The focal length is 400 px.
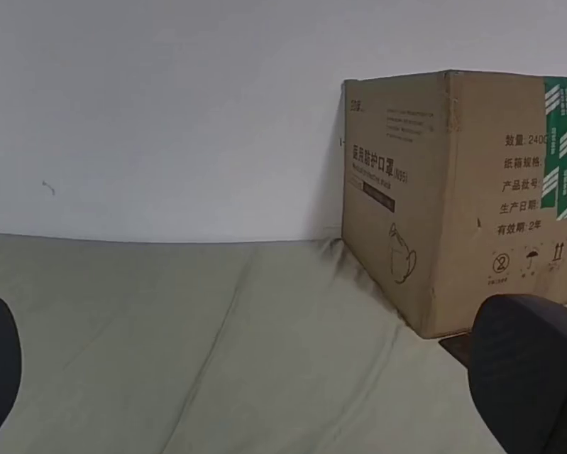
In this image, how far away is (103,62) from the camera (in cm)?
103.5

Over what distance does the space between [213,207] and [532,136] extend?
895 millimetres

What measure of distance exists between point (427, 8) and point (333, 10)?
13.45 inches

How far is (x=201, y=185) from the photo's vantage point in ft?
3.941

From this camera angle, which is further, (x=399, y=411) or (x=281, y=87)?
(x=281, y=87)

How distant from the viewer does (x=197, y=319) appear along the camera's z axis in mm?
811

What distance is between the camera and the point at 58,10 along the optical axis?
3.139 ft

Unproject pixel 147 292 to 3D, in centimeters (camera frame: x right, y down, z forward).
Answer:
(-30.5, 16.1, 90.2)

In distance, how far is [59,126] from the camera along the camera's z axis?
1.071 metres

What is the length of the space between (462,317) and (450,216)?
21.8 centimetres

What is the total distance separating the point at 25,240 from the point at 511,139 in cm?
132.2

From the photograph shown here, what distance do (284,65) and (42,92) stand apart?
29.80 inches

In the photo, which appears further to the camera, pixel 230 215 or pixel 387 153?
pixel 230 215

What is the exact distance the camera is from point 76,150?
110.3cm

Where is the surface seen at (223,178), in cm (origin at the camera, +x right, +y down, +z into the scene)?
(-18.2, -14.4, 120.6)

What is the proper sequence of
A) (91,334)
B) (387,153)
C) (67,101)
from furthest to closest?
(67,101), (387,153), (91,334)

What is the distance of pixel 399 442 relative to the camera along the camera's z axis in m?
0.505

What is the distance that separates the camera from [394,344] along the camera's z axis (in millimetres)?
741

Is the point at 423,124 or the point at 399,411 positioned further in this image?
the point at 423,124

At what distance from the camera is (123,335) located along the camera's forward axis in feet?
2.365

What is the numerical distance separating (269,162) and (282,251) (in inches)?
10.66

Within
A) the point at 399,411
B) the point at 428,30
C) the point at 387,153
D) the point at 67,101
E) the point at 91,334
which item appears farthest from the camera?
the point at 428,30

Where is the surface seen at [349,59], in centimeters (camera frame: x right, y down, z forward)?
(21.3, -50.6, 115.8)
